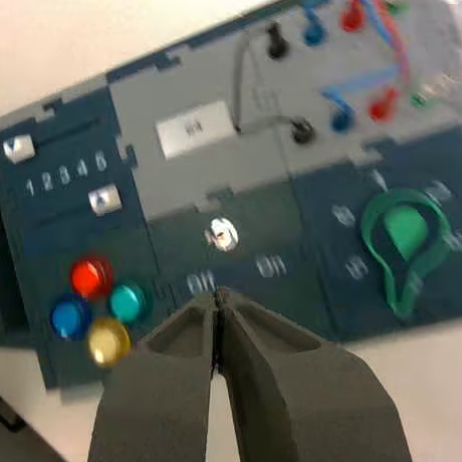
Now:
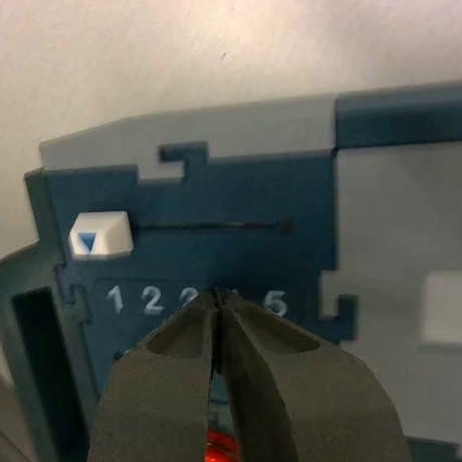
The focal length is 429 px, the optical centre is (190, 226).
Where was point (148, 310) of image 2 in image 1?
[46, 188]
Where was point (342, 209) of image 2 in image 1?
[117, 107]
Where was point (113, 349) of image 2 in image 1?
[30, 220]
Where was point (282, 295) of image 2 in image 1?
[102, 154]
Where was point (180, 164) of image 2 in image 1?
[52, 109]
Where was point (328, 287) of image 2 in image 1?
[120, 144]
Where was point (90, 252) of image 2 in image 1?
[14, 153]
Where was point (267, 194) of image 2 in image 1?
[87, 110]
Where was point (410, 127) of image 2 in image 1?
[131, 67]
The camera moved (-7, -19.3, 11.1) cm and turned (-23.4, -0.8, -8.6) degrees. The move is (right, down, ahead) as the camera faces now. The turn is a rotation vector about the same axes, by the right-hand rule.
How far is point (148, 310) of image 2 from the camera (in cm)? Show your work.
In image 1: (46, 188)
Lens distortion: small
Without the rotation = (46, 188) rotated by (23.4, 0.8, 8.6) degrees = (55, -31)
Disparity in y = -31 - 310 = -341 px
Pixels from centre = -31 - 226 = -257 px
Depth = (focal length × move down - pixels from centre × move ahead) / disparity = (429 × (-19.3) - (-257) × 11.1) / (-341) = (-8279.7 - (-2852.7)) / (-341) = -5427 / (-341) = 15.9 cm
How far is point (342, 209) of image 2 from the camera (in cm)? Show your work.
In image 1: (117, 107)
Lens distortion: small
Without the rotation = (117, 107) rotated by (23.4, 0.8, 8.6) degrees = (145, -132)
Disparity in y = -132 - 209 = -341 px
Pixels from centre = -132 - 226 = -358 px
Depth = (focal length × move down - pixels from centre × move ahead) / disparity = (429 × (-19.3) - (-358) × 11.1) / (-341) = (-8279.7 - (-3973.8)) / (-341) = -4305.9 / (-341) = 12.6 cm
